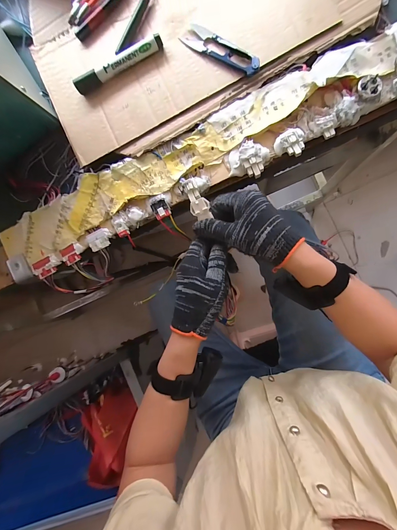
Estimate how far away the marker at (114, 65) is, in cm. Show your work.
Edge pixels: (76, 89), (161, 40)
Real size across the view ≈ 13.2 cm
Apparent size = sqrt((161 - 76)^2 + (89 - 40)^2) = 98 px
Focal length ≈ 250 px
Depth = focal length * real size / apparent size = 250 * 13.2 / 98 = 33.7 cm
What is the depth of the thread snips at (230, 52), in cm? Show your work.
Edge pixels: (189, 31), (259, 69)
Real size across the view ≈ 10.2 cm
Apparent size = sqrt((259 - 189)^2 + (69 - 31)^2) = 80 px
Depth = focal length * real size / apparent size = 250 * 10.2 / 80 = 31.9 cm
